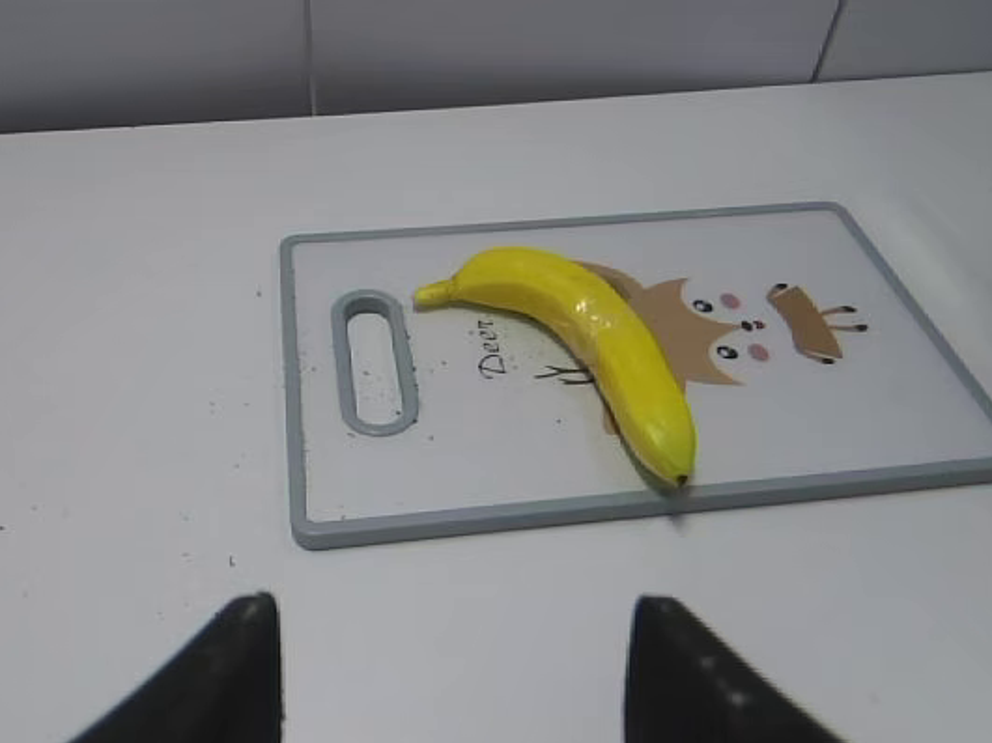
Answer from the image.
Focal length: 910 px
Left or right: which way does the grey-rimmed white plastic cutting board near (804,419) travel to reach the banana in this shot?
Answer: left
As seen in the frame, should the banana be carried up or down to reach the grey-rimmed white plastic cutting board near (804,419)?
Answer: down
